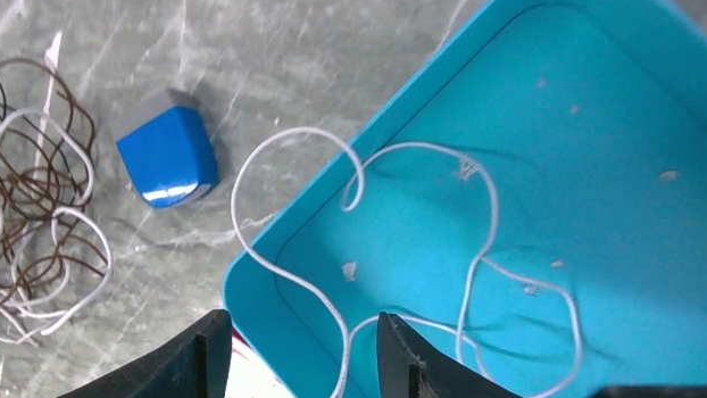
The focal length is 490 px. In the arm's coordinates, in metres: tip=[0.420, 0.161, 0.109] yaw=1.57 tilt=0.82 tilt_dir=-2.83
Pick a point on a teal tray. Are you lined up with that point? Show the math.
Teal tray: pixel (630, 138)
Going straight down, the gripper lands at: (375, 280)
Gap right in the picture ≈ 0.105 m
Gap up in the picture ≈ 0.062 m
Picture right, in the arm's axes = (cos(yaw), sin(yaw)) = (cos(1.57), sin(1.57)) = (0.001, 1.000)
Picture up, in the arm's axes = (-sin(yaw), cos(yaw)) = (-1.000, 0.001)
Move = gap right * picture right + gap up * picture up = 0.105 * (0.001, 1.000) + 0.062 * (-1.000, 0.001) = (-0.062, 0.105) m
New position = tip + move = (0.420, 0.161) + (-0.062, 0.105) = (0.358, 0.266) m
Distance to move = sqrt((-0.062)^2 + 0.105^2) = 0.122 m
Lined up (within 0.02 m)? 0.122 >= 0.02, so no
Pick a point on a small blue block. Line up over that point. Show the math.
Small blue block: pixel (161, 137)
Going straight down, the gripper lands at: (375, 280)
Gap right in the picture ≈ -0.103 m
Gap up in the picture ≈ 0.070 m
Picture right, in the arm's axes = (cos(yaw), sin(yaw)) = (cos(1.57), sin(1.57)) = (0.001, 1.000)
Picture up, in the arm's axes = (-sin(yaw), cos(yaw)) = (-1.000, 0.001)
Move = gap right * picture right + gap up * picture up = -0.103 * (0.001, 1.000) + 0.070 * (-1.000, 0.001) = (-0.070, -0.103) m
New position = tip + move = (0.420, 0.161) + (-0.070, -0.103) = (0.350, 0.058) m
Distance to move = sqrt((-0.070)^2 + (-0.103)^2) = 0.125 m
Lined up before moving (within 0.02 m)? 0.125 >= 0.02, so no
